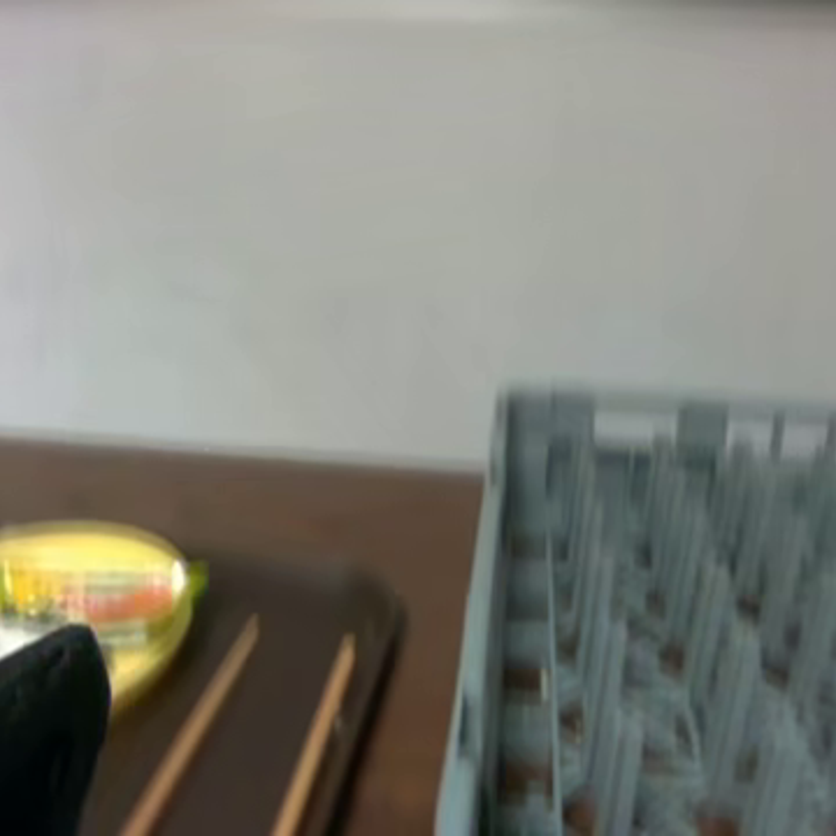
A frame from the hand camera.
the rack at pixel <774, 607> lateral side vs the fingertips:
right
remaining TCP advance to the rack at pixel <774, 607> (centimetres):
27.9
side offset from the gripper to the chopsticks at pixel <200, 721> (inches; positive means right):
-5.0
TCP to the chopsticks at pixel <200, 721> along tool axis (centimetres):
19.5
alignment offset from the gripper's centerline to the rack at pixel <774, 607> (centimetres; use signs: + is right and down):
(17.9, 21.1)
